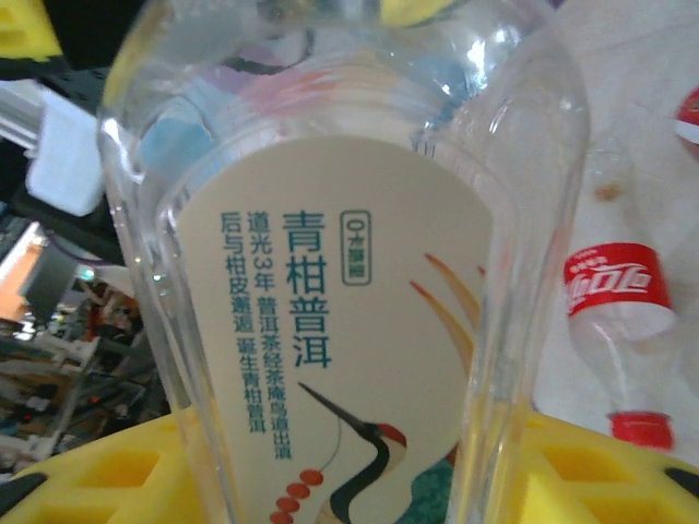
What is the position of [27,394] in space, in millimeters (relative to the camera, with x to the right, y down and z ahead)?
(-2093, 867, 2809)

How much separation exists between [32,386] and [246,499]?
356.4 cm

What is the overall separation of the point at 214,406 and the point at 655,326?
12.48 inches

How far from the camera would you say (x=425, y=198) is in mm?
58

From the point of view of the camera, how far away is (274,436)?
0.066 metres

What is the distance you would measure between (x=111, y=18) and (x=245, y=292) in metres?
0.113

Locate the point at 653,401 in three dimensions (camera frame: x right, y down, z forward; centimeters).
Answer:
(20.3, 9.1, 27.9)

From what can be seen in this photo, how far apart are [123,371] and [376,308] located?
4.013m

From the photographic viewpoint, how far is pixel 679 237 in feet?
1.016

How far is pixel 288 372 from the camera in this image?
63 mm

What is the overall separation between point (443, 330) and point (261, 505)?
4.2 centimetres

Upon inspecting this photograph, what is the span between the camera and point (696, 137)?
273 mm

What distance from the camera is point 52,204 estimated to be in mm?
432

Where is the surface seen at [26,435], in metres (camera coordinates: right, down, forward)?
(-2.013, 1.087, 2.693)

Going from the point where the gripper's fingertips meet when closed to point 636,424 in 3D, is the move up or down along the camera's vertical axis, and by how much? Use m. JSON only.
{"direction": "down", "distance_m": 0.057}

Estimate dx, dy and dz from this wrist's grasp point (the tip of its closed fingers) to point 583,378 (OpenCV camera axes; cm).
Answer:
(17.9, 5.2, 22.9)

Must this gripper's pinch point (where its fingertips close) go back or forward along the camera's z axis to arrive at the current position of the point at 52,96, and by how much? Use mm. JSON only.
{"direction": "forward", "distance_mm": 166}

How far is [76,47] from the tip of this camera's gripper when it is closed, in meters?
0.129

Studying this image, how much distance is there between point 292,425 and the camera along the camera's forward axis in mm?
65

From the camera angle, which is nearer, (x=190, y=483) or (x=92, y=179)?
(x=190, y=483)

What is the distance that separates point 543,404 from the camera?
33.7 cm

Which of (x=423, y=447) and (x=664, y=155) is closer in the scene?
(x=423, y=447)

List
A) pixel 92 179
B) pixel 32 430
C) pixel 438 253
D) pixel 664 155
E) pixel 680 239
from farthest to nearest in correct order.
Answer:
pixel 32 430
pixel 92 179
pixel 664 155
pixel 680 239
pixel 438 253

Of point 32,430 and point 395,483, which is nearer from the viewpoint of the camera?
point 395,483

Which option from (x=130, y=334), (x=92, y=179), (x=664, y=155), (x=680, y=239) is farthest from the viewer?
(x=130, y=334)

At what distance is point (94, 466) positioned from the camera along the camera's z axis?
6.9cm
